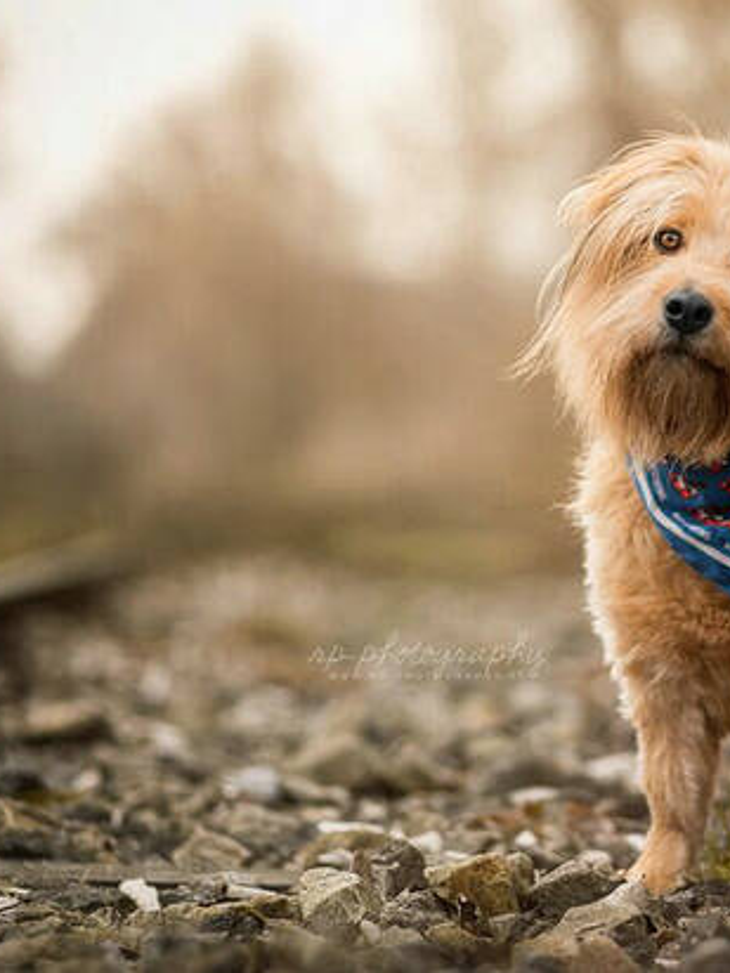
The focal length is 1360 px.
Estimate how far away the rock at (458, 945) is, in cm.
270.5
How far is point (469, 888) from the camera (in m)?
3.086
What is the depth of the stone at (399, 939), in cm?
268.5
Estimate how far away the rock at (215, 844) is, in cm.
385.2
